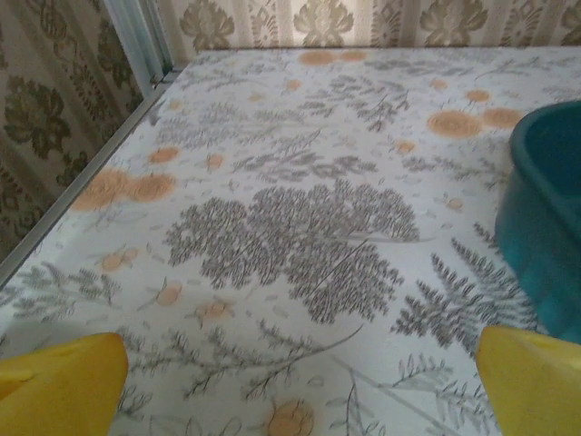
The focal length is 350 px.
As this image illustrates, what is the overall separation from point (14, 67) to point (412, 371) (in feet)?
1.204

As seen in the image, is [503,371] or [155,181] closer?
[503,371]

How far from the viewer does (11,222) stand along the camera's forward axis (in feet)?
0.957

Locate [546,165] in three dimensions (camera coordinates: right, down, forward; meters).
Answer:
(0.137, -0.029, 0.190)

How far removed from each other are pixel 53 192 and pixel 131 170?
116mm

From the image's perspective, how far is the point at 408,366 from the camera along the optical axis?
15.8 cm

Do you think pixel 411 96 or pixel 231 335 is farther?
pixel 411 96

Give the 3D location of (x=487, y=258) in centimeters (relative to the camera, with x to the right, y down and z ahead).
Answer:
(10.8, 2.2, 19.4)

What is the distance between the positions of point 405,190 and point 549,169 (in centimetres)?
8.0

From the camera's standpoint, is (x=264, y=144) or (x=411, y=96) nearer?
(x=264, y=144)

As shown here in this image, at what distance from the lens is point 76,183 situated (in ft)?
1.103

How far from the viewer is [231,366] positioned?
16.4 cm

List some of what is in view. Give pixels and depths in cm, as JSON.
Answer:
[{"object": "teal tub", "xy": [545, 227], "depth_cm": 14.0}]

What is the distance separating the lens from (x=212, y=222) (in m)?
0.228

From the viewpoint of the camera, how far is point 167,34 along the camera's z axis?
0.438 m

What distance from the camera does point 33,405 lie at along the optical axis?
6.5 cm

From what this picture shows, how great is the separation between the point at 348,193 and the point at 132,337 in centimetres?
15.3

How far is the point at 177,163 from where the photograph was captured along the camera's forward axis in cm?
27.5
